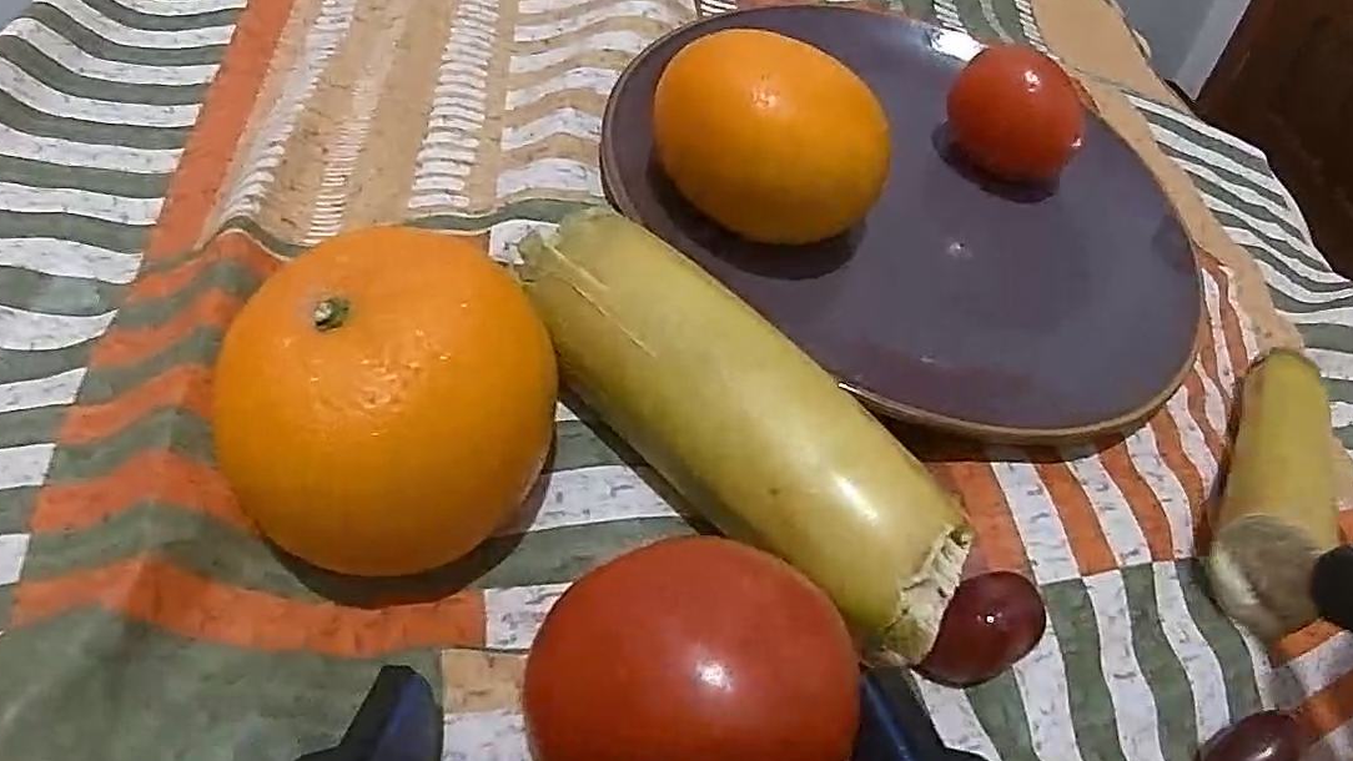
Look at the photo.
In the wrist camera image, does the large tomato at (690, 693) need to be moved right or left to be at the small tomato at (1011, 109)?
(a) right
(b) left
(a)

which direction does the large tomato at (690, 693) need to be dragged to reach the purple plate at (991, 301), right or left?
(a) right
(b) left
(a)

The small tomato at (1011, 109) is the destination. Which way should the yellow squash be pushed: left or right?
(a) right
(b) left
(a)

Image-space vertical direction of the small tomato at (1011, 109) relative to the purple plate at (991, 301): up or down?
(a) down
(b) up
(b)

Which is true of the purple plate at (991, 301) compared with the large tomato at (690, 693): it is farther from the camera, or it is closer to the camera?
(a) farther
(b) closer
(a)

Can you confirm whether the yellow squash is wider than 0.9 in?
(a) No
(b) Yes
(b)

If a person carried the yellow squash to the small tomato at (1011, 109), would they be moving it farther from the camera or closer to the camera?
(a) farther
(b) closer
(a)

